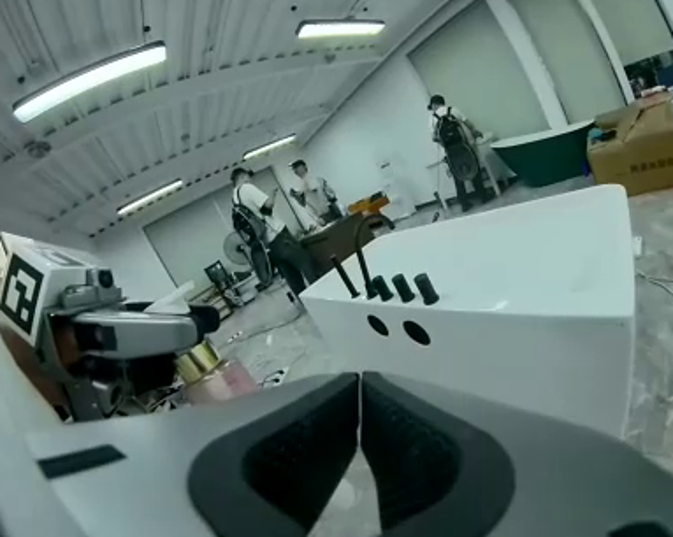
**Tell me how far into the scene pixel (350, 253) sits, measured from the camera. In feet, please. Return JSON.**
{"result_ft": 8.1}

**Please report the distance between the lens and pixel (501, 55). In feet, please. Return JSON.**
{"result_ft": 8.3}

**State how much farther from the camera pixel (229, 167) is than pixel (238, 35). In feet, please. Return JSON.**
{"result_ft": 10.3}

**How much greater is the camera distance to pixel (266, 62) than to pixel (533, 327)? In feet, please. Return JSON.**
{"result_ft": 7.4}

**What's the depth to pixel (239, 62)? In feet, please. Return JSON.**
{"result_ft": 8.3}

